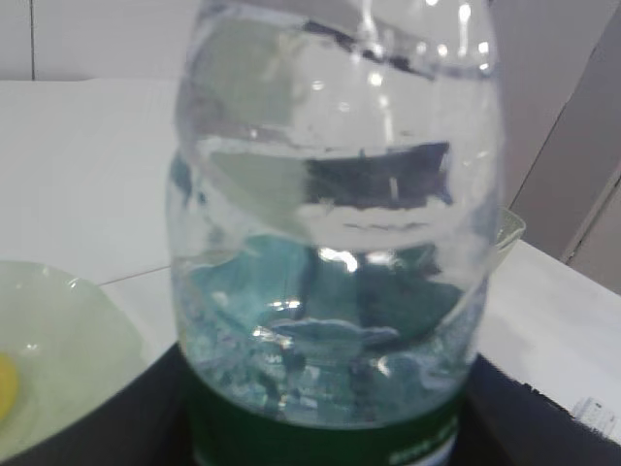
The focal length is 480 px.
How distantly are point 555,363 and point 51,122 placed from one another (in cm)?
76.3

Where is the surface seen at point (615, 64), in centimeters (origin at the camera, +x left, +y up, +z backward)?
(-94.7, 47.6, -149.6)

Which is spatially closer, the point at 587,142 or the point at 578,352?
the point at 578,352

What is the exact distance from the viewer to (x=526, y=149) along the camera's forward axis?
5.693 feet

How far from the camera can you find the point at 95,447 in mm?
65

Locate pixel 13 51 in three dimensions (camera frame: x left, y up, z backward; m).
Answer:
(0.525, 0.292, -0.847)

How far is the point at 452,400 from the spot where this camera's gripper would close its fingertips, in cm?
4.1

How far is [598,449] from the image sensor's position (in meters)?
0.064

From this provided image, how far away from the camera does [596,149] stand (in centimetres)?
157.5

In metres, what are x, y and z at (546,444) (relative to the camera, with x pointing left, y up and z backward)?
(-0.032, -0.031, -0.066)

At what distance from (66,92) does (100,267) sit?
1.644 feet

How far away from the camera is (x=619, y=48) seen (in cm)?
147.8

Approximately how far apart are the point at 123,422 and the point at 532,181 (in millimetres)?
1931

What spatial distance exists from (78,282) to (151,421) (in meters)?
0.356

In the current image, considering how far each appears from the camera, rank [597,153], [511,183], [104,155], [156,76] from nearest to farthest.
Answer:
[104,155] → [156,76] → [597,153] → [511,183]

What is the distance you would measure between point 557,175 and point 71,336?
172.0 centimetres

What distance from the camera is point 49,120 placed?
0.740m

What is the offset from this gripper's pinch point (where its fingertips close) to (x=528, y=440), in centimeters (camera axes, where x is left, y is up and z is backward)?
(-2.8, 0.1, 5.4)

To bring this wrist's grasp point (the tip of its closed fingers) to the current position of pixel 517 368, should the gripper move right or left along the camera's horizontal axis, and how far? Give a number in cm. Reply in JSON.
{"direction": "right", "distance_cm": 21.9}

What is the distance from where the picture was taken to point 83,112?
2.621 ft

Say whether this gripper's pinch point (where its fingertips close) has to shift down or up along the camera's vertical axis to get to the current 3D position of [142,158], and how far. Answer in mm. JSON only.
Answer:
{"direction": "up", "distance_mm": 119}

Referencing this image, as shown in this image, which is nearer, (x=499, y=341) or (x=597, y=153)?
(x=499, y=341)

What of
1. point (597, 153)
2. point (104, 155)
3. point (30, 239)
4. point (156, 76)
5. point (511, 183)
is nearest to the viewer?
point (30, 239)

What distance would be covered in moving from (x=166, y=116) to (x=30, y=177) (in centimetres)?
31.6

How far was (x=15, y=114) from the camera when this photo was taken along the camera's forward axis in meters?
0.731

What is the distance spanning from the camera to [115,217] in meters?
0.566

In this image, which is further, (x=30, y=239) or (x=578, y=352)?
(x=578, y=352)
